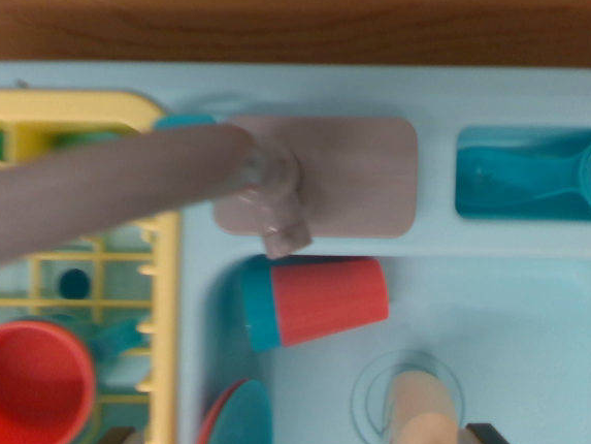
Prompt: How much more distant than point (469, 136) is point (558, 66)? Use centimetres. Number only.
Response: 7.8

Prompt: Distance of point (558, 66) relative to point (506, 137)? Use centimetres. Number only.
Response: 10.5

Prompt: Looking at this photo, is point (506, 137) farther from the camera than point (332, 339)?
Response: No

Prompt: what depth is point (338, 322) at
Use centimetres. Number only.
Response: 30.3

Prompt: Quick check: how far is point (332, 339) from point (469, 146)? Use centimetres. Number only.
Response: 12.3

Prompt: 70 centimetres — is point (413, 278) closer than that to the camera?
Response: Yes

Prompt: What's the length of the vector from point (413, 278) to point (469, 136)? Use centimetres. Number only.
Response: 8.5

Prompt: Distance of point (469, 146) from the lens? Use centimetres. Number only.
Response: 29.9

